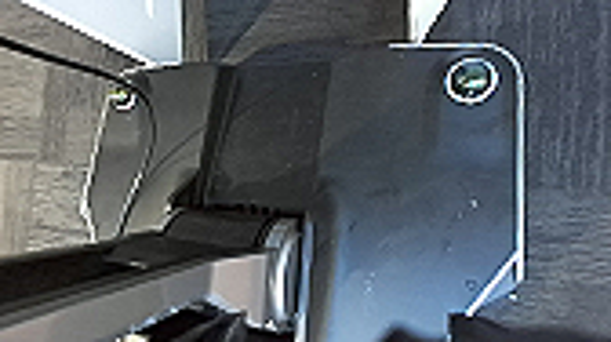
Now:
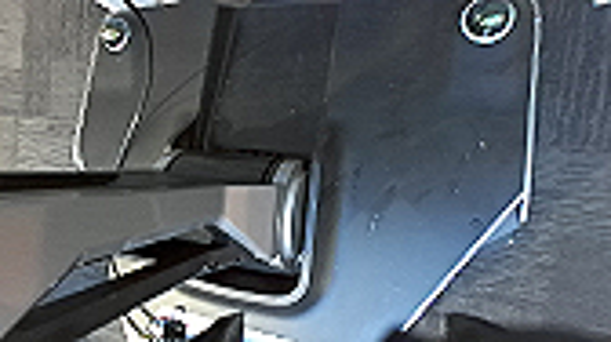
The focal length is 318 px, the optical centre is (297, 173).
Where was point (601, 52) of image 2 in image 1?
[597, 96]
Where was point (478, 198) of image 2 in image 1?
[472, 257]
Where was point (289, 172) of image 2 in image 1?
[281, 235]
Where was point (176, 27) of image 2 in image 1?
[179, 87]
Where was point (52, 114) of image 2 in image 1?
[67, 161]
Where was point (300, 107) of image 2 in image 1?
[295, 162]
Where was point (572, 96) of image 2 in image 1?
[572, 139]
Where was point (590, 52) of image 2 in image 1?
[587, 96]
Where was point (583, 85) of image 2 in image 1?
[582, 128]
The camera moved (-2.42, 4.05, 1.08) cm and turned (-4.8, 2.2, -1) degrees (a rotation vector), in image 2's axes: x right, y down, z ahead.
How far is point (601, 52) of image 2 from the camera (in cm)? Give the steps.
Match in image 1: (597, 96)
Lens distortion: small
Corrected for the turn = (597, 96) rotated by (4.8, -2.2, 1) degrees = (583, 76)
Shift in y = 76 - 52 = 24 px
Pixels from centre = 76 - 173 = -97 px
Depth = (focal length * move down - pixels from centre * move ahead) / shift = (318 * 4.05 - (-97) * 1.08) / 24 = (1287.9 - (-104.76)) / 24 = 1392.66 / 24 = 58.0 cm
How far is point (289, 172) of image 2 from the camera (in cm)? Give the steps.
Match in image 1: (281, 235)
Lens distortion: small
Corrected for the turn = (281, 235) rotated by (4.8, -2.2, 1) degrees = (268, 207)
Shift in y = 207 - 172 = 35 px
Pixels from centre = 207 - 173 = 34 px
Depth = (focal length * move down - pixels from centre * move ahead) / shift = (318 * 4.05 - 34 * 1.08) / 35 = (1287.9 - 36.72) / 35 = 1251.18 / 35 = 35.7 cm
